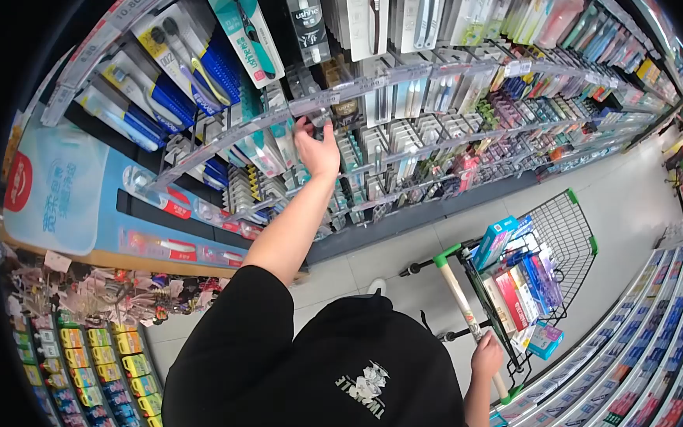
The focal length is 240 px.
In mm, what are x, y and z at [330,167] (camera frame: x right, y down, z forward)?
(-22, -91, 467)

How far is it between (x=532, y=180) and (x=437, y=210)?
0.931 m

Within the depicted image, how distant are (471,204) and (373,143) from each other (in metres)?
1.069

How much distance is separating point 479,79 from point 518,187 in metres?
1.404

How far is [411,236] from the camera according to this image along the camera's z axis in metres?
1.500

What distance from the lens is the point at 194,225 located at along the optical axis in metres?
0.525

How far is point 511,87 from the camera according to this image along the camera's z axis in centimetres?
56.3

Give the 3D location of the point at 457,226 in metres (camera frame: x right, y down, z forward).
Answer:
(0.786, 0.083, 1.487)

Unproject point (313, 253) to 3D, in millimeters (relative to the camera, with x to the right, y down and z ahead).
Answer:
(-172, 244, 1466)

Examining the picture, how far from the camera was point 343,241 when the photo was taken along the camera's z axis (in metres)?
1.504

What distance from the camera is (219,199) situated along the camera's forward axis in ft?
2.179

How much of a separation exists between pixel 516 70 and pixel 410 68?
250mm

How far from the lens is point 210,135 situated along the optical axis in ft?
1.453

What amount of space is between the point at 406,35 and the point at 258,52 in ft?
0.745

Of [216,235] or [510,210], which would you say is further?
[510,210]

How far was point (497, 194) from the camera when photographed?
141.6 centimetres

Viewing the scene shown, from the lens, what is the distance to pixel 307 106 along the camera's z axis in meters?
0.343

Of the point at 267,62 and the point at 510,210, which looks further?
the point at 510,210

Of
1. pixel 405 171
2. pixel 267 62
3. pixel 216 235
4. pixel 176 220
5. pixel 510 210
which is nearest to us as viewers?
pixel 267 62

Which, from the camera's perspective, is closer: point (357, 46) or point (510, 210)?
point (357, 46)

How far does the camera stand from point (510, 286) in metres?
0.554

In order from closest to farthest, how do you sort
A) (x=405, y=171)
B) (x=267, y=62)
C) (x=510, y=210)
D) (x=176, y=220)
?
(x=267, y=62) → (x=176, y=220) → (x=405, y=171) → (x=510, y=210)

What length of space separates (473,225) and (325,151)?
141.1 centimetres
